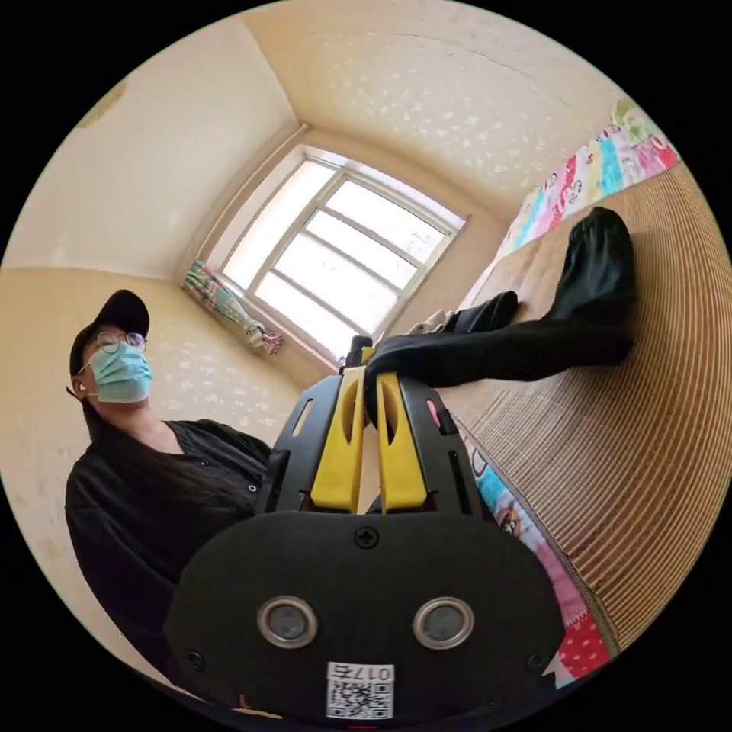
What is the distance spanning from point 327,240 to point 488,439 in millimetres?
2161

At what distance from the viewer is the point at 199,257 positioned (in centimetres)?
176.4

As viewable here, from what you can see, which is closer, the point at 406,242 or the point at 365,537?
the point at 365,537

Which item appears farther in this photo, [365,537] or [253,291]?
[253,291]

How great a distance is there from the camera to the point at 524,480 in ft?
0.777

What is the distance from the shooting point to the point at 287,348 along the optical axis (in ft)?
6.576

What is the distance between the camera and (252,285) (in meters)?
2.041

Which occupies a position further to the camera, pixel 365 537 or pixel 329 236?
pixel 329 236

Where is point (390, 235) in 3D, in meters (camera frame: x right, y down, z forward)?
(0.208, -1.278, 1.767)

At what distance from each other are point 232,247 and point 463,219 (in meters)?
2.518

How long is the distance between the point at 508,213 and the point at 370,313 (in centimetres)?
153.6

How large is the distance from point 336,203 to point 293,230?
21.08 inches

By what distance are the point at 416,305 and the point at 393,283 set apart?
0.330 metres

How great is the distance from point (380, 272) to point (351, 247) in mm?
394

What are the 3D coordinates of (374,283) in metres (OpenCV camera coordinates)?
(0.049, -0.805, 1.838)

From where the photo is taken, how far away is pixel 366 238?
5.891ft

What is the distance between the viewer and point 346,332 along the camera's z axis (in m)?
1.939

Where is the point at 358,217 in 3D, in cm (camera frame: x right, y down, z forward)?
(-9.7, -151.7, 178.3)

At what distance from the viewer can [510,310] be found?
1.810ft

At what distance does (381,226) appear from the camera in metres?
1.764

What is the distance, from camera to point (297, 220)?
6.068ft
